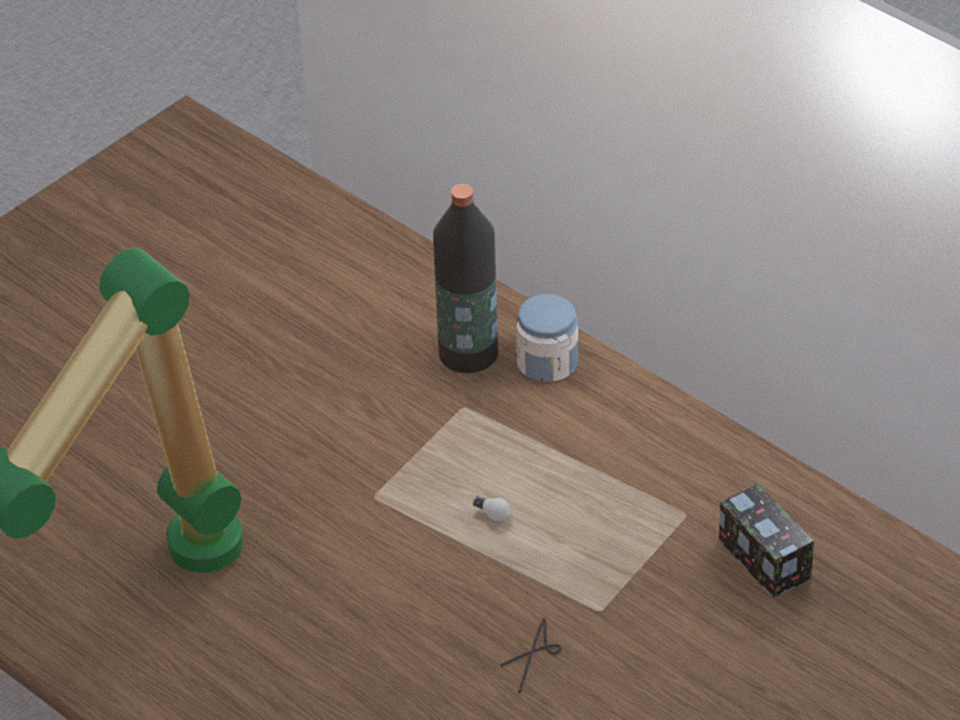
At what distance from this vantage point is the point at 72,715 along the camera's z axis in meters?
4.081

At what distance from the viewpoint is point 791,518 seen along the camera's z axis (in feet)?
13.741

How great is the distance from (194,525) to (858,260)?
104.8cm

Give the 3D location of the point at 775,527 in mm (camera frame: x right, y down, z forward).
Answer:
(398, 225, 4177)

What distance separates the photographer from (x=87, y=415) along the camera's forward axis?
382.3 cm

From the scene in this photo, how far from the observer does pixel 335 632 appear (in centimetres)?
416.3

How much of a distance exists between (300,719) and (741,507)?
665 mm

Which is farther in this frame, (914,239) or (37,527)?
(914,239)

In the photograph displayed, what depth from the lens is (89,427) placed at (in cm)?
445.9

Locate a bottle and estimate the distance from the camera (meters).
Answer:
(465,285), 4.401 meters

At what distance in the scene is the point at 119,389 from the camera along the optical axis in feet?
14.810

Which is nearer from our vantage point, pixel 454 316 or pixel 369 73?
pixel 454 316

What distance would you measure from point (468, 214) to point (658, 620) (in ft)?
2.086

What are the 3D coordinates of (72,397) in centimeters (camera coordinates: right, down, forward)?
(-50.0, 4.6, 380.8)

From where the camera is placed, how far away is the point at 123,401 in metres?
4.496

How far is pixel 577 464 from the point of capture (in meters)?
4.379

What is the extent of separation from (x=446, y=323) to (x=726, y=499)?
517 millimetres

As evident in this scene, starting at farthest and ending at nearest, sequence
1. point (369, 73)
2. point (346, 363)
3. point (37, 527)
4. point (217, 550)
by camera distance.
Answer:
point (369, 73), point (346, 363), point (217, 550), point (37, 527)
